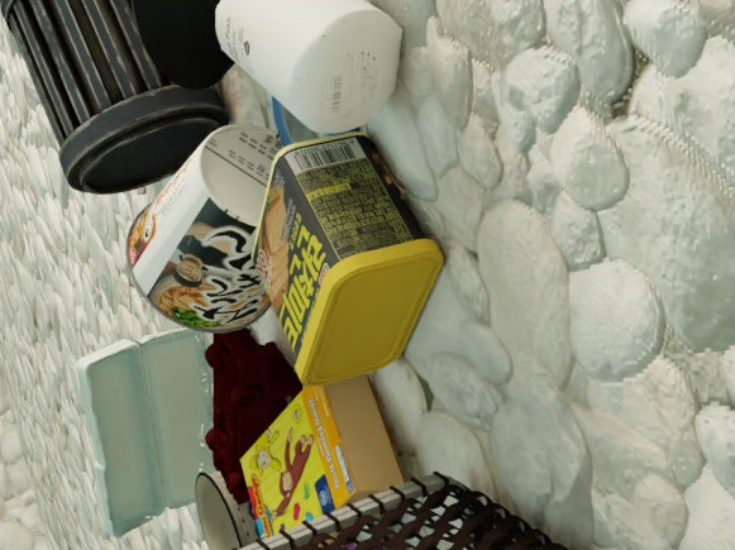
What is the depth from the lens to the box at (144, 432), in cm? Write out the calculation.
Edge pixels: (124, 340), (156, 516)
Real span across the view ≈ 17.8 cm
Span in pixels = sqrt((156 - 124)^2 + (516 - 340)^2) = 179 px
Focal length ≈ 1160 px
Depth = focal length * real span / span in pixels = 1160 * 17.8 / 179 = 115.4 cm
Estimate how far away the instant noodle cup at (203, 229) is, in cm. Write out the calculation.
Edge pixels: (222, 126), (221, 333)
Real span across the view ≈ 15.0 cm
Span in pixels = sqrt((222 - 221)^2 + (333 - 126)^2) = 207 px
Depth = focal length * real span / span in pixels = 1160 * 15.0 / 207 = 84.1 cm
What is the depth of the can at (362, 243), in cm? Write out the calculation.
Edge pixels: (349, 132), (349, 378)
Real span across the view ≈ 15.4 cm
Span in pixels = 378 - 132 = 246 px
Depth = focal length * real span / span in pixels = 1160 * 15.4 / 246 = 72.6 cm
